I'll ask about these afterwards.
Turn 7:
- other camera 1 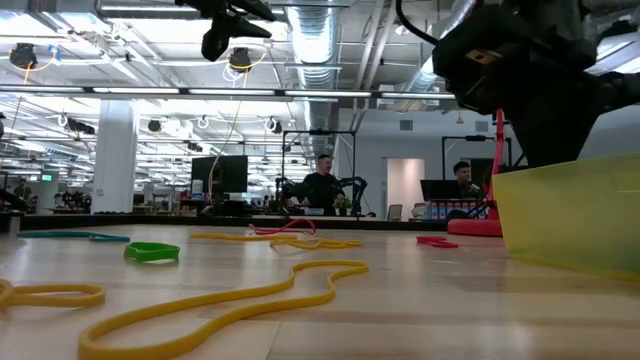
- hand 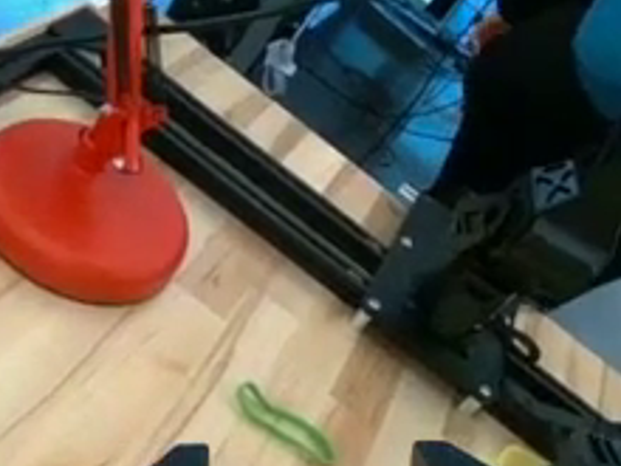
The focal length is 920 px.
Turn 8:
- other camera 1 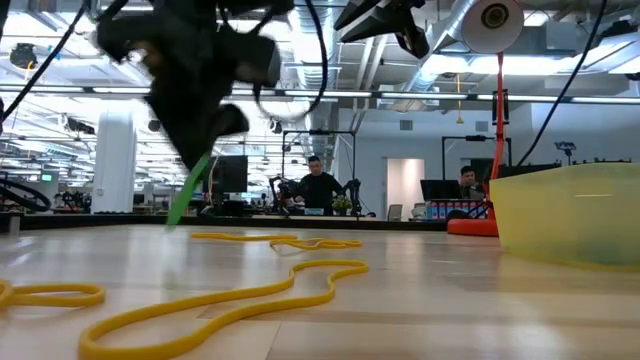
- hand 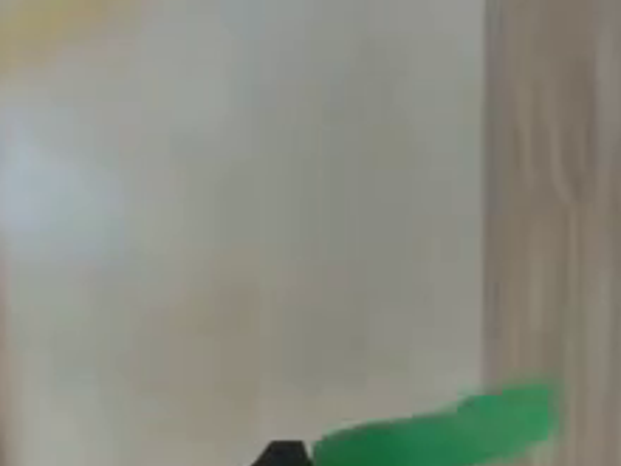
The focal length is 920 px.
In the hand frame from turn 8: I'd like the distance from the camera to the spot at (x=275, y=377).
About 0.17 m from the camera.
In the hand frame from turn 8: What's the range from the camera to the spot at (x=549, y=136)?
It's roughly 0.17 m from the lens.
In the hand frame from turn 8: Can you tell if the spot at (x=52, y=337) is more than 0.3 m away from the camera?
no
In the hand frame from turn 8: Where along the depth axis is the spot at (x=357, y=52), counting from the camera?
The depth is 0.17 m.
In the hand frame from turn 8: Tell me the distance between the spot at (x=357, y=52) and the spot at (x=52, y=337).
Roughly 0.07 m.
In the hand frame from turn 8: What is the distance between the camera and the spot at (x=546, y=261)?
0.18 m or so.
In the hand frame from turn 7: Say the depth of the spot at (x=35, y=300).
Roughly 0.54 m from the viewpoint.
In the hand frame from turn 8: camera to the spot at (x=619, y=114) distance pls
0.18 m.
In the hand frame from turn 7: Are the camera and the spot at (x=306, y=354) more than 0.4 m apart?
yes
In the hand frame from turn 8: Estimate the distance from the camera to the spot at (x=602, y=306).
That's 0.18 m.
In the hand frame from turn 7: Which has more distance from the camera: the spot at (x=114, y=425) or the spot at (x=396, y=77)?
The spot at (x=396, y=77) is farther.
